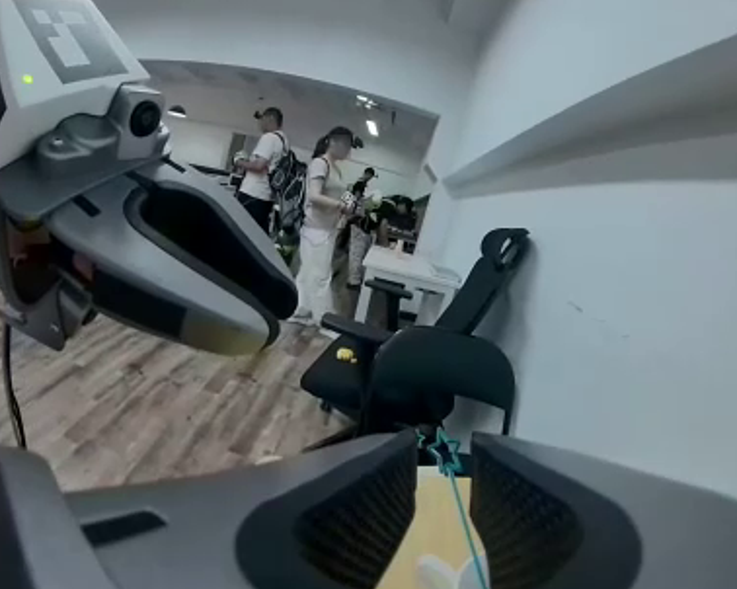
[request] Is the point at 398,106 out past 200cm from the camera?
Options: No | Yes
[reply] Yes
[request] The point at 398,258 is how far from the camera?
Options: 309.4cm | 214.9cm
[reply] 214.9cm
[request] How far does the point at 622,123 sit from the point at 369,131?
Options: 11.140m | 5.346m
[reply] 5.346m
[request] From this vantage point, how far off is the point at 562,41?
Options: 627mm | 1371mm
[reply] 627mm
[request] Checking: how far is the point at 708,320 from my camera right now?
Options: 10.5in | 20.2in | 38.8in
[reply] 10.5in
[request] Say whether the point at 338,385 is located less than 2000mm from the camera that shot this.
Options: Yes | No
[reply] Yes
